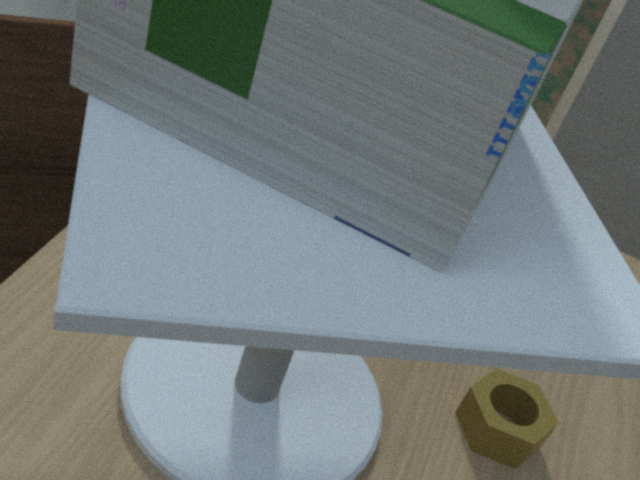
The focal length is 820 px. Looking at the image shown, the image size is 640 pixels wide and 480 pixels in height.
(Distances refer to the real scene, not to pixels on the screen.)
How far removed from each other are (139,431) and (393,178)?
6.88 inches

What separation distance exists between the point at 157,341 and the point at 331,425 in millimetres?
87

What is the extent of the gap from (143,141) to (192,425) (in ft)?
0.484

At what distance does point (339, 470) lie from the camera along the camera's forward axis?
344 millimetres

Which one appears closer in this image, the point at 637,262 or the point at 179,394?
the point at 179,394

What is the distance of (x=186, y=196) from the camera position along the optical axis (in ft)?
0.739

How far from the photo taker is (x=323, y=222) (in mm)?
233

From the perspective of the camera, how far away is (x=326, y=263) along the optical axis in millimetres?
220

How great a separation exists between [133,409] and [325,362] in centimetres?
9.5

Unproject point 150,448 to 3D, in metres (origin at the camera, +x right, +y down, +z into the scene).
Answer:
(-0.068, 0.084, 0.329)

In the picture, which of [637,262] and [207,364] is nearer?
[207,364]

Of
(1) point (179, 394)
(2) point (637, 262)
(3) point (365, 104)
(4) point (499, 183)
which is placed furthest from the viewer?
(2) point (637, 262)

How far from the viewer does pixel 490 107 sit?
19.9 cm

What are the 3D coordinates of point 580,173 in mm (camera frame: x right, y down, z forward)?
(593, -151, 1856)

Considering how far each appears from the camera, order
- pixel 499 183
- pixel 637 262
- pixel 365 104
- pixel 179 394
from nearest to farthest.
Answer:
pixel 365 104
pixel 499 183
pixel 179 394
pixel 637 262

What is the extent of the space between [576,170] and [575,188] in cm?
164.9

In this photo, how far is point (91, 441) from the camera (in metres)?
0.332

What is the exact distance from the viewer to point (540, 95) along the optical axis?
270.9 centimetres

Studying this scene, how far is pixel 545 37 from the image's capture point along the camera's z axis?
19.4 centimetres

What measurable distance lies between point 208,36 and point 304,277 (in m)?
0.071

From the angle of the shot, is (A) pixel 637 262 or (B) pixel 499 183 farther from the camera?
(A) pixel 637 262

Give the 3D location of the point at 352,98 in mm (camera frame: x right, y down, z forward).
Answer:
(8, -37, 213)

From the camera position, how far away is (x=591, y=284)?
9.67 inches
